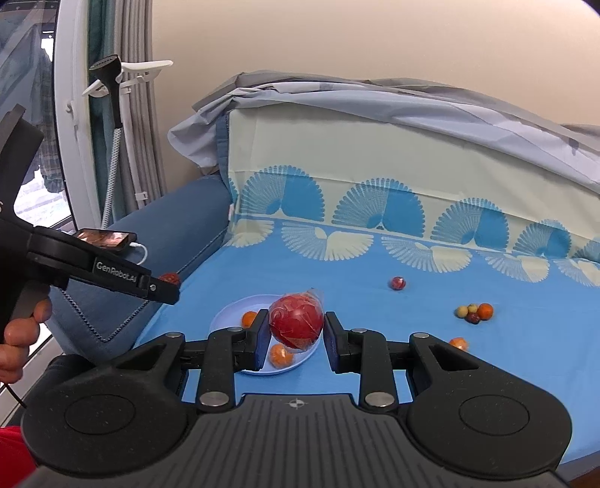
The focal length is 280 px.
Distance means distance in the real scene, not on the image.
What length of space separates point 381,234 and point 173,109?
98.9 cm

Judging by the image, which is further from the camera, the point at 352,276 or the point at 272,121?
the point at 272,121

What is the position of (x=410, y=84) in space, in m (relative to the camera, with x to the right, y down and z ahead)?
(0.355, -0.530, 0.727)

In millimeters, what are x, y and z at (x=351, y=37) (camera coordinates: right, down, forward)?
(178, -721, 731)

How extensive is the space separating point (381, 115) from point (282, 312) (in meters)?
0.739

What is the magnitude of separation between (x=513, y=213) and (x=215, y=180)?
96.5cm

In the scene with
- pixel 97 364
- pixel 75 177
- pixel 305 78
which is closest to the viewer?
pixel 97 364

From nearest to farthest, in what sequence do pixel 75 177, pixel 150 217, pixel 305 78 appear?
pixel 150 217 < pixel 305 78 < pixel 75 177

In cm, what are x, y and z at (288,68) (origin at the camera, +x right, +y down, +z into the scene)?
(-3.7, -64.1, 83.7)

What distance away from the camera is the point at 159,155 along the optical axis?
3.641 feet

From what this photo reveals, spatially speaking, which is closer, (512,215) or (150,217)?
(150,217)

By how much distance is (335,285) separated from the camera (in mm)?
639

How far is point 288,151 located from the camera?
2.631 feet

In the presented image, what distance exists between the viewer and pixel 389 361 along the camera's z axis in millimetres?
74

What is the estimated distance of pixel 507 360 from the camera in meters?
0.387

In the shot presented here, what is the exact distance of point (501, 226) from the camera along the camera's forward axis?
2.311 ft

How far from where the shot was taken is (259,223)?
2.853 ft

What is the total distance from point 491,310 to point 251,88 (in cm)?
90.0

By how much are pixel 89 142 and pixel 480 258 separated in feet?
4.759

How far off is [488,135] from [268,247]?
0.737 m

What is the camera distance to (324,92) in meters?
0.719

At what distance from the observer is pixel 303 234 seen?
83.4 centimetres
